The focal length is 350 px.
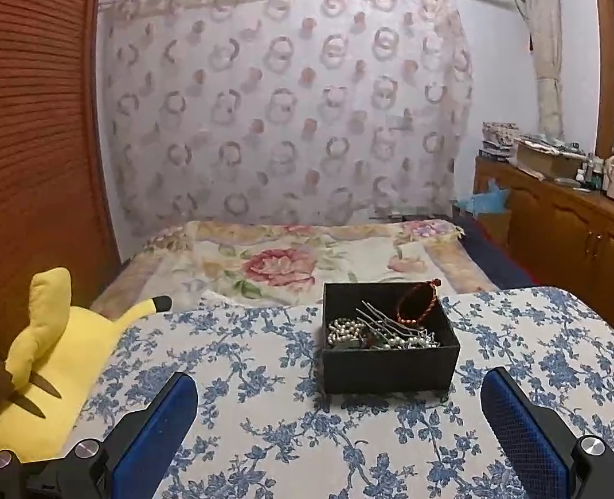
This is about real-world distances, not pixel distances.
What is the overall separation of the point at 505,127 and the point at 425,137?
0.602 meters

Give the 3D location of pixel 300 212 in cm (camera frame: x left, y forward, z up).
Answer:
(4.2, 225.4, 23.7)

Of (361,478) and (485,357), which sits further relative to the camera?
(485,357)

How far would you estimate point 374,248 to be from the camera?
135.4cm

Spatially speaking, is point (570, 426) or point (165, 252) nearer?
point (570, 426)

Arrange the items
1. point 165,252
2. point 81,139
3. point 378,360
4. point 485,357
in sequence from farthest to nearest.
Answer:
point 165,252 → point 81,139 → point 485,357 → point 378,360

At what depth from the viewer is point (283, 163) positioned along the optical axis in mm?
2127

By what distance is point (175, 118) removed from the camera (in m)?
1.953

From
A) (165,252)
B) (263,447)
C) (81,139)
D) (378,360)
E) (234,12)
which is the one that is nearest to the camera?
(263,447)

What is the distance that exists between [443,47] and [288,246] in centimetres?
166.2

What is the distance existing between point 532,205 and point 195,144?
198.6 cm

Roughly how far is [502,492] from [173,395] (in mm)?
262

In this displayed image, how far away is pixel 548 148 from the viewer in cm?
145.6

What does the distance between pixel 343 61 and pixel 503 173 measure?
1.188 metres

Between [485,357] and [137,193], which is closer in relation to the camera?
[485,357]

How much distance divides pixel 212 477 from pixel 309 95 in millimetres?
2072

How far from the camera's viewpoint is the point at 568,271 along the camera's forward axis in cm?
135.5

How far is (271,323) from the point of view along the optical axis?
443 mm

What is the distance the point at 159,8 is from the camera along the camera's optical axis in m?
1.664

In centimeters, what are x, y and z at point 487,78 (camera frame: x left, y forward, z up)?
(-118.5, 197.0, 119.1)

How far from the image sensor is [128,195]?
6.882ft

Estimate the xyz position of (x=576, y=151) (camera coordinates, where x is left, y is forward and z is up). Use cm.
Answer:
(-147.0, 148.1, 58.4)

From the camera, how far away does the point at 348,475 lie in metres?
0.237
